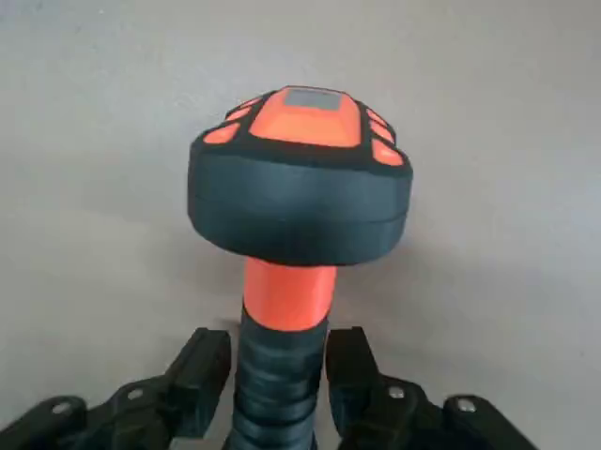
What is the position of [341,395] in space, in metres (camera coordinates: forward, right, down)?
(0.103, 0.011, 0.048)

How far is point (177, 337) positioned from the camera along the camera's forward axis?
194mm

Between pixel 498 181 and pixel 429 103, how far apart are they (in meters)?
0.052

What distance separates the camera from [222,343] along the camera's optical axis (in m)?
0.125

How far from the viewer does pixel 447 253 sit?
18.6cm

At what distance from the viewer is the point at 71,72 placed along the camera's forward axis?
0.181 metres

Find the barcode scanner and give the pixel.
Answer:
(299, 202)

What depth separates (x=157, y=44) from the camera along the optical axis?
0.179 meters

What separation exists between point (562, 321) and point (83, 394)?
26.1cm

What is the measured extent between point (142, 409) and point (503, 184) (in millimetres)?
182

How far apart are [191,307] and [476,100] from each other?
0.179 meters

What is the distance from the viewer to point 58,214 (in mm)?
189

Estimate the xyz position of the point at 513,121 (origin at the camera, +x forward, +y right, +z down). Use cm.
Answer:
(17.9, 10.4, -5.3)

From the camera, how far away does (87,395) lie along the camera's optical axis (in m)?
0.198

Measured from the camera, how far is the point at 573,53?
6.89 inches
